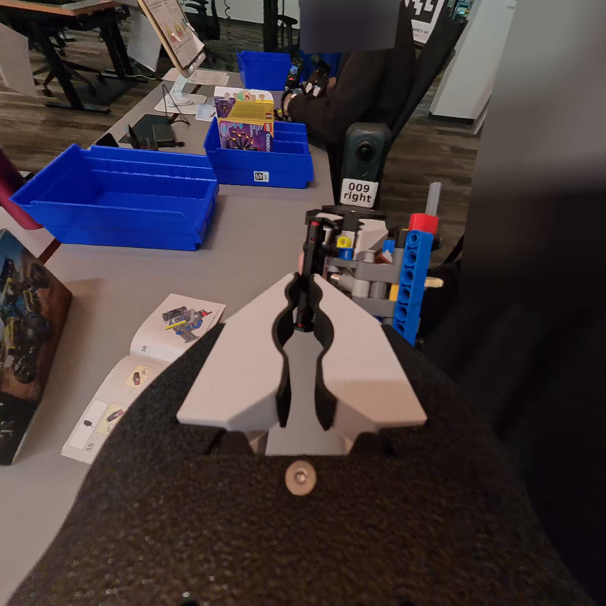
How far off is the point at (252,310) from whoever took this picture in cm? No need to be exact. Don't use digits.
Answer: Ten centimetres
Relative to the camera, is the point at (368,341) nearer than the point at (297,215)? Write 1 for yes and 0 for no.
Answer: 1
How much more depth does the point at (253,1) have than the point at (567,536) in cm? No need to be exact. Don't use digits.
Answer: Four hundred forty centimetres
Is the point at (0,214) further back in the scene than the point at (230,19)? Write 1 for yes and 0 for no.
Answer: 0
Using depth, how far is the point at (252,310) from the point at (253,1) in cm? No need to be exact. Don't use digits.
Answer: Seven hundred fourteen centimetres
